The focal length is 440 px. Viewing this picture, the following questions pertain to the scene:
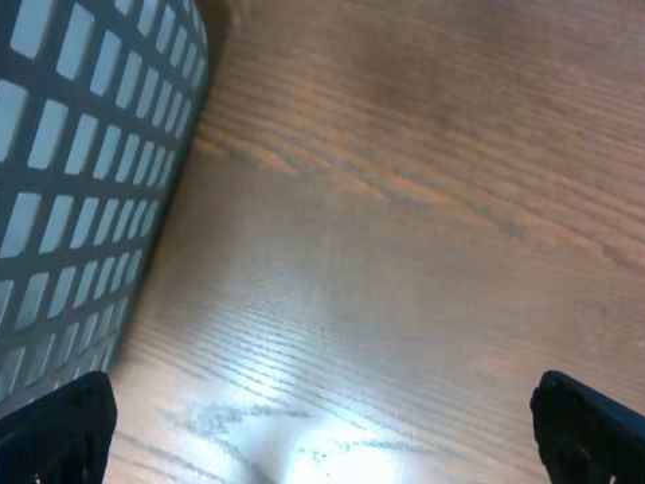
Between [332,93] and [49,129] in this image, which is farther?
[332,93]

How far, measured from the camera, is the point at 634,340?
335mm

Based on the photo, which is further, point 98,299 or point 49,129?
point 98,299

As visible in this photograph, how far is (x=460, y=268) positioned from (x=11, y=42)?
0.304 metres

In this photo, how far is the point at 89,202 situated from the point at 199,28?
141 mm

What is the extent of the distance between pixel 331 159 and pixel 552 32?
19.4 centimetres

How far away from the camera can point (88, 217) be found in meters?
0.217

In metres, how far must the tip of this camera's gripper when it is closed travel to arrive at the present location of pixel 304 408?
0.280

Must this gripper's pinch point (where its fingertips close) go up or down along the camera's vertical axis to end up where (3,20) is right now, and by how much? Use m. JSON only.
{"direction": "up", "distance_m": 0.102}

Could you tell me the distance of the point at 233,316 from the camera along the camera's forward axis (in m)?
0.357

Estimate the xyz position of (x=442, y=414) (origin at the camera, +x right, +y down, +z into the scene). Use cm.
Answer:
(9.6, 13.8, 34.8)

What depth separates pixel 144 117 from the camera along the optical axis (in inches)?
9.38

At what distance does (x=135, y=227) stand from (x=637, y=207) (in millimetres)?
367

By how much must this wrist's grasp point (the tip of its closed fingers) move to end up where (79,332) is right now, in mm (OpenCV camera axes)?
(-142, 20, 160)

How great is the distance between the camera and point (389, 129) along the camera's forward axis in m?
0.343

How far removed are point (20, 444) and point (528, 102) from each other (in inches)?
14.36

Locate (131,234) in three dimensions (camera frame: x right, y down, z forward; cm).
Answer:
(-12.5, -0.5, 28.3)

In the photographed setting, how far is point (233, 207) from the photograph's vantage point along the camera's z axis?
1.162 feet

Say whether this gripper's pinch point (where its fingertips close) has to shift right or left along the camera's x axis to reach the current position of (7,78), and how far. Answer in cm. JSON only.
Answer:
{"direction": "left", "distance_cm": 10.1}

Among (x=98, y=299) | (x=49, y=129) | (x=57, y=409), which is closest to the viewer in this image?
(x=57, y=409)

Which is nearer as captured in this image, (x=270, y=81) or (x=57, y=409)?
(x=57, y=409)

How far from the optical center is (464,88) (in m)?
0.338

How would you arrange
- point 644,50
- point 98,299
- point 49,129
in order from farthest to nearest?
point 644,50 → point 98,299 → point 49,129

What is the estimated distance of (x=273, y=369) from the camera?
0.356 meters

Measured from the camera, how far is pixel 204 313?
35.9 cm

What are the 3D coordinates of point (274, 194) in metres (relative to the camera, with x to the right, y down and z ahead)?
(-0.038, -0.038, 0.351)

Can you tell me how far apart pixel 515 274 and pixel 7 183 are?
0.326 meters
